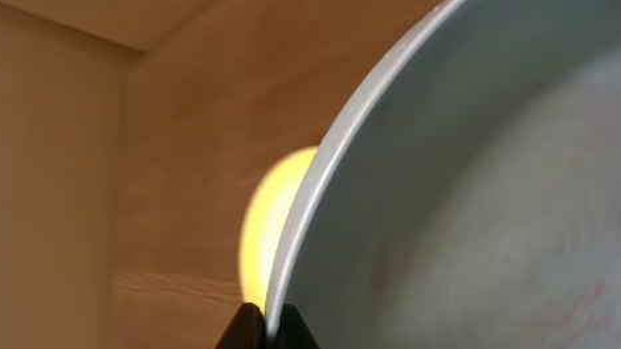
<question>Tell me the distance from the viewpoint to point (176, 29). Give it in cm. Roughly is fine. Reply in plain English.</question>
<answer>Seen from the camera, point (176, 29) lies at a depth of 66 cm.</answer>
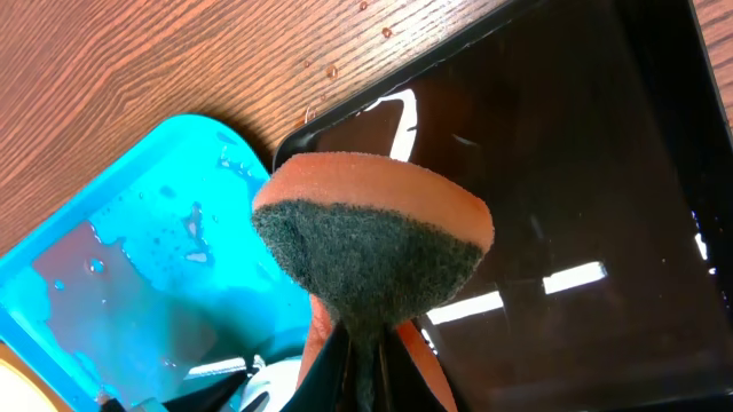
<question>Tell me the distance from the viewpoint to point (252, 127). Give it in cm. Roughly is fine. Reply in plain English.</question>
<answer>Seen from the camera, point (252, 127) lies at a depth of 24 cm.</answer>
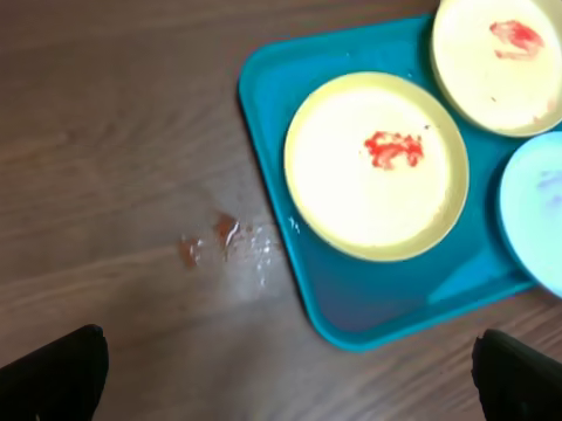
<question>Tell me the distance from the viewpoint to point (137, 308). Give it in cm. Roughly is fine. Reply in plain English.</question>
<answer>Seen from the camera, point (137, 308) lies at a depth of 33 cm.</answer>
